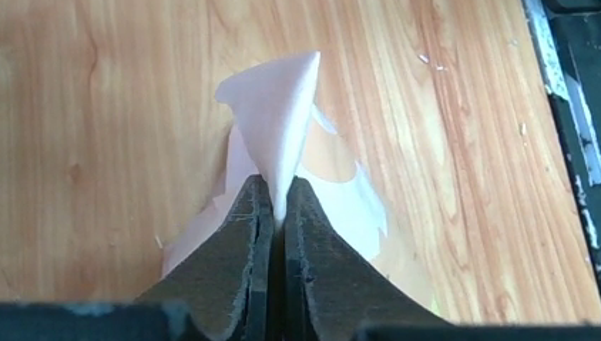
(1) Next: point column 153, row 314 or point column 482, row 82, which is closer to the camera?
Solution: Point column 153, row 314
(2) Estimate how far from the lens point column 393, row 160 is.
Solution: Around 328 mm
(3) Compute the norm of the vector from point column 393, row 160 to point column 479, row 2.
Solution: Around 115 mm
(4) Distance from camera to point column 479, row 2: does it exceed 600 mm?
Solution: No
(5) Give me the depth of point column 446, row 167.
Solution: Around 333 mm
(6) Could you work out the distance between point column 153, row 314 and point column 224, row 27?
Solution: Around 301 mm
